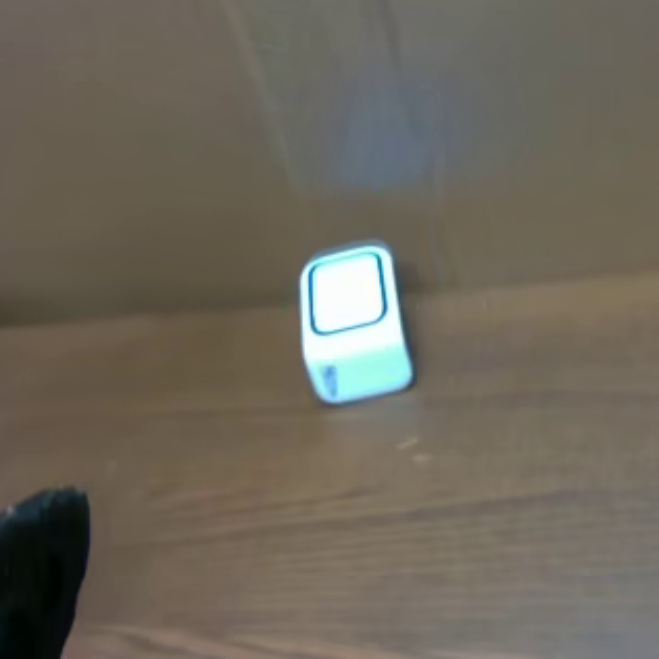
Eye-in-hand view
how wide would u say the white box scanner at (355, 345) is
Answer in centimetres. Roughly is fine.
About 9 centimetres.

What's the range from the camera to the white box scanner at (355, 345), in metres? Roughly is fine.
About 0.60 metres.

